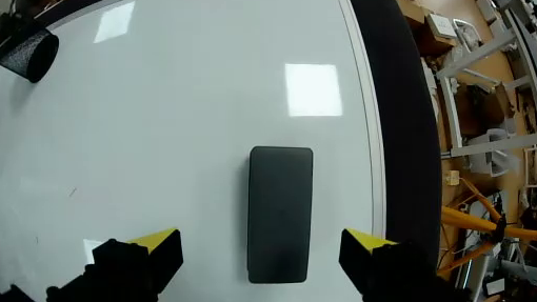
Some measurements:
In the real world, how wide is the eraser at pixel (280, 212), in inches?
I'd put it at 1.9 inches.
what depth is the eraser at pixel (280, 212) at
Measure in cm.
15.8 centimeters, roughly.
